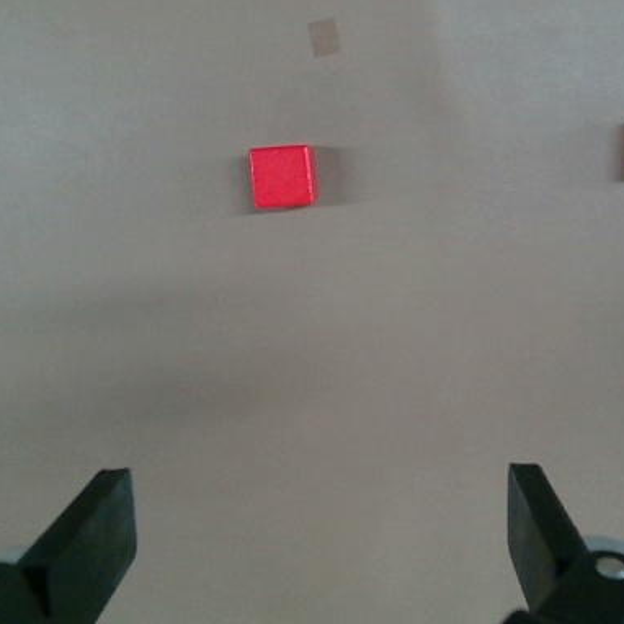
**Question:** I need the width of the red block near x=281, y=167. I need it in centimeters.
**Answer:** roughly 5.1 cm

